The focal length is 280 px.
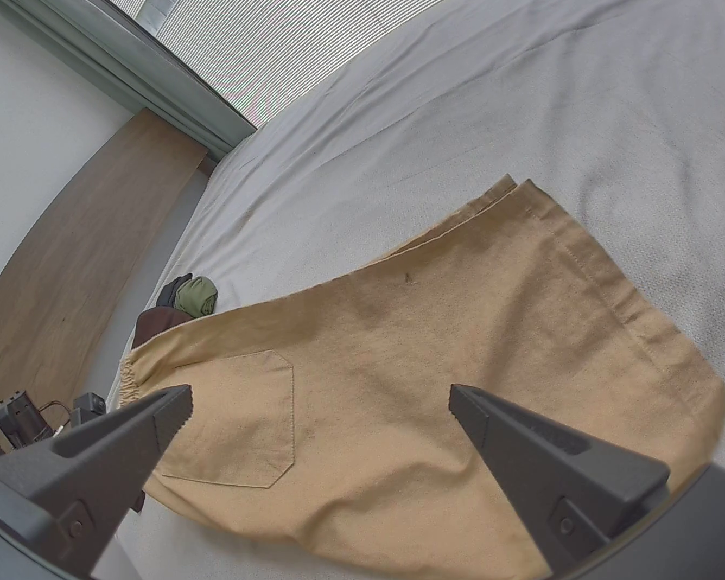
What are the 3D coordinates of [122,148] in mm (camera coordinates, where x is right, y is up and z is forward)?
(-975, 555, 804)

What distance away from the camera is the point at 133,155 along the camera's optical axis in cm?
84.5

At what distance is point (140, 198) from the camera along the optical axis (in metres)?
0.856

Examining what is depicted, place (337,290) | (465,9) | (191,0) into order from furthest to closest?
(191,0) > (465,9) > (337,290)

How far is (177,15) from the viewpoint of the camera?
2.136ft

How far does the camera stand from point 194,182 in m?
1.074

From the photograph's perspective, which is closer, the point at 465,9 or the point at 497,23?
the point at 497,23

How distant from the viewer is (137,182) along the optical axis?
0.850 m

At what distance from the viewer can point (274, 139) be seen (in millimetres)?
788

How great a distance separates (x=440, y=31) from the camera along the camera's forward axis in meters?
0.492

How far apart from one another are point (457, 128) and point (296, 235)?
0.904 ft

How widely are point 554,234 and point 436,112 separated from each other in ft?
0.876

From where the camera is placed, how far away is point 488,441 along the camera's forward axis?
78mm

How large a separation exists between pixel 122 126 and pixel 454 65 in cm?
136.7

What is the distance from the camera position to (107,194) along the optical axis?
746 millimetres

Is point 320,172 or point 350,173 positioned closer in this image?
point 350,173

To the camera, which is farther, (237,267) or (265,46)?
(265,46)

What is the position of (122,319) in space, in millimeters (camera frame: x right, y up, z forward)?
(-793, -127, 745)

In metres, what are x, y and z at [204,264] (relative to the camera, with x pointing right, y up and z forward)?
(-0.380, 0.054, 0.612)

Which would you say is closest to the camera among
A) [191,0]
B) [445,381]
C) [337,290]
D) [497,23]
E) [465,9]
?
[445,381]

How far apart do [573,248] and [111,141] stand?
4.644 feet

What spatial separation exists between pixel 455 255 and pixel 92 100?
1.575 m

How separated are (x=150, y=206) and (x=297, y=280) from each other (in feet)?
3.147
